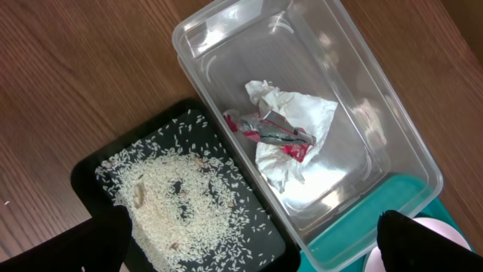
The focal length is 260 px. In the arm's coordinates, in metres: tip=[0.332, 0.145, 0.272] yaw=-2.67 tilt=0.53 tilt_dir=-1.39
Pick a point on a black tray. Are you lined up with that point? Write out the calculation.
Black tray: pixel (88, 183)
Where the gripper would land: (223, 161)
Gap right in the image ~ -0.179 m
Gap up in the image ~ -0.029 m
Image right, in the arm's axes = (cos(yaw), sin(yaw)) = (cos(-2.67), sin(-2.67)) = (-0.891, -0.454)
Image up, in the arm's axes = (-sin(yaw), cos(yaw)) = (0.454, -0.891)
Move = gap right * image right + gap up * image up = -0.179 * (-0.891, -0.454) + (-0.029) * (0.454, -0.891) = (0.146, 0.107) m
Goal = tip + move = (0.332, 0.145) + (0.146, 0.107) = (0.478, 0.252) m
Length of the move = sqrt(0.146**2 + 0.107**2) = 0.181 m
Lined up (within 0.02 m)? 0.181 >= 0.02, so no
